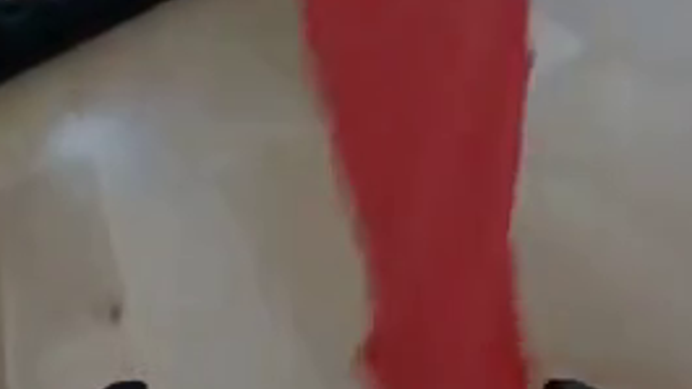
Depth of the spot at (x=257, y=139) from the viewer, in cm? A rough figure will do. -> 32 cm
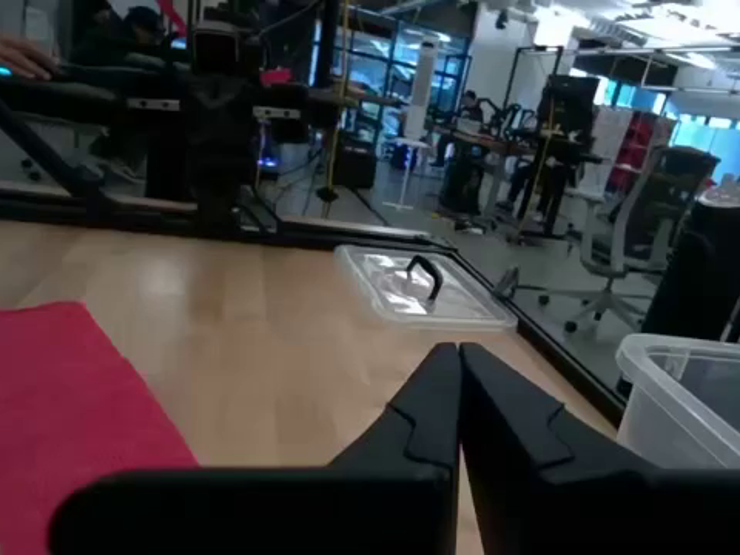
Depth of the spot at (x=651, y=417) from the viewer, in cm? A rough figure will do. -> 21 cm
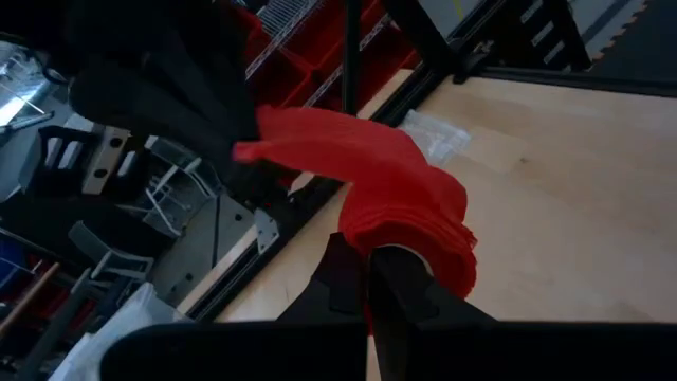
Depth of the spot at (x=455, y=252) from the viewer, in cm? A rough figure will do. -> 10 cm
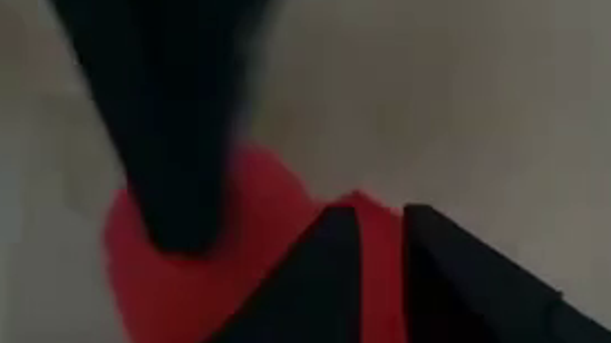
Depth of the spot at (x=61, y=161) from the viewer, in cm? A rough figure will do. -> 17 cm
